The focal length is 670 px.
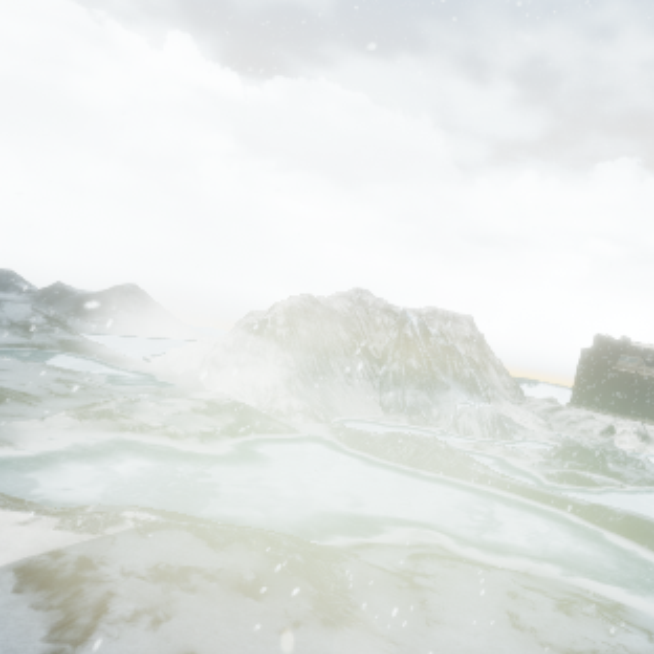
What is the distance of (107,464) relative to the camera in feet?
59.9

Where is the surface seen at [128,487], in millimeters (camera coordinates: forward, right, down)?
(16747, -4845, 4064)

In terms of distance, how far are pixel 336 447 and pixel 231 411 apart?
4044mm

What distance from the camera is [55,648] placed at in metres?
8.04

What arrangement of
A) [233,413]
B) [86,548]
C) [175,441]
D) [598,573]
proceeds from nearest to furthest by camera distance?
1. [86,548]
2. [598,573]
3. [175,441]
4. [233,413]

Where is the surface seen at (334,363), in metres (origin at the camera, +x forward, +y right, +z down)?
(33.56, 0.47, 2.02)

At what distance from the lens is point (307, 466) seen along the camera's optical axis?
2118 centimetres

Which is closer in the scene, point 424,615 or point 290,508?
point 424,615

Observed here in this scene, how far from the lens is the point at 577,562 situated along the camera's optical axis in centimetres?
1548

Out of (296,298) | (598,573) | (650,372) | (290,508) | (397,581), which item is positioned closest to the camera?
(397,581)

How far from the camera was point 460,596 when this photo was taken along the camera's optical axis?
1155 cm

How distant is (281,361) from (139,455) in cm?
1211

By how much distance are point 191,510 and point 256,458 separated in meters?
5.34

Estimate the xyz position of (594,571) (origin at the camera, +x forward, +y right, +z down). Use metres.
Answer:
(15.02, 6.33, 5.82)

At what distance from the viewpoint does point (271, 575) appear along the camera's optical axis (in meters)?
10.5

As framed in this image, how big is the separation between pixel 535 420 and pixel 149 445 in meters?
22.6

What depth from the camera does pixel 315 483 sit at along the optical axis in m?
19.4

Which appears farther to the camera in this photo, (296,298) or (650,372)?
(650,372)

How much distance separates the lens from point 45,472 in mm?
16818

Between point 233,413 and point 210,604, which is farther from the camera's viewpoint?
point 233,413

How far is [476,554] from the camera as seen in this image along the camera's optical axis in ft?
48.1

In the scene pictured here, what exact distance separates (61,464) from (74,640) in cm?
1015

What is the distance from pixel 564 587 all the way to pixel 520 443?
18.8 m
